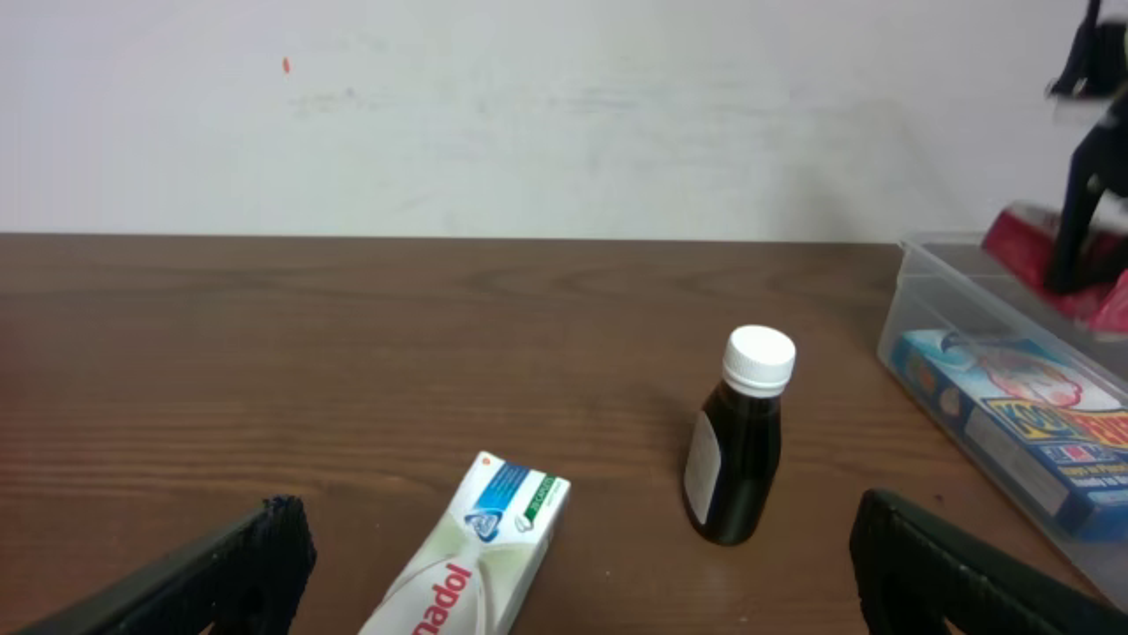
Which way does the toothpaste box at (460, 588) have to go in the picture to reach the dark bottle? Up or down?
up
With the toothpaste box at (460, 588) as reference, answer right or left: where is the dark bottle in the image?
right
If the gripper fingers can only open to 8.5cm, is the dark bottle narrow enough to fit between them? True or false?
true
